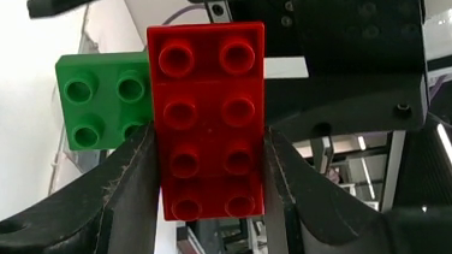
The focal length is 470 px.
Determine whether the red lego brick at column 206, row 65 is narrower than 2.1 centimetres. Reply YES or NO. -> NO
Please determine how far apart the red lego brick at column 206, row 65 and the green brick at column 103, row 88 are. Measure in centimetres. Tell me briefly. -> They're about 3.7 centimetres apart.
